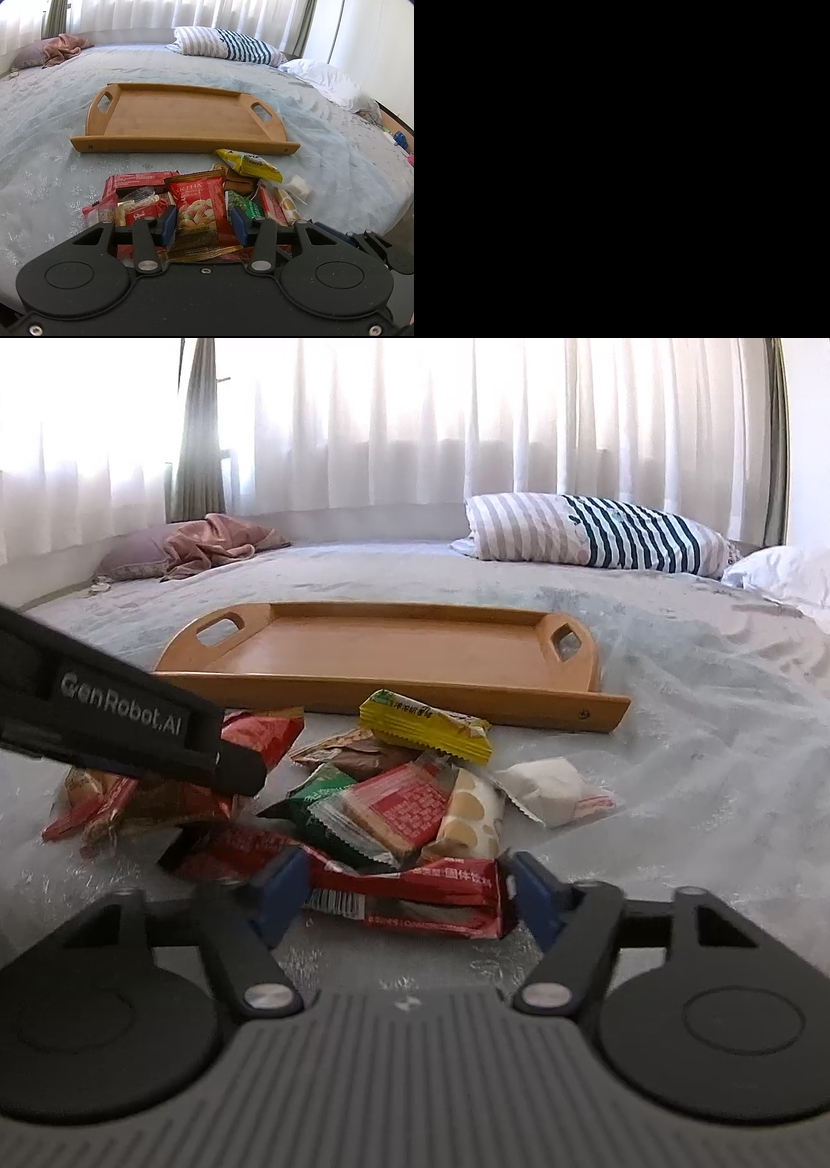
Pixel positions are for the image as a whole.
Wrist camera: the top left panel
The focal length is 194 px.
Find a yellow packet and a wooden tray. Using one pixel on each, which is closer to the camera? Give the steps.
Yellow packet: at (248, 165), depth ≈ 23.4 cm
Wooden tray: at (181, 116), depth ≈ 36.1 cm
Depths: 23.4 < 36.1
Closer to the camera: yellow packet
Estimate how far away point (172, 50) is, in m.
1.140
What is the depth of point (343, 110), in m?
0.793
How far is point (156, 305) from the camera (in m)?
0.041
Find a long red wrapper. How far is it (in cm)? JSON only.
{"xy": [139, 179], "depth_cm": 20.5}
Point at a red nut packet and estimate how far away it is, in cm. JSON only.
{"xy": [200, 207], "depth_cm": 14.7}
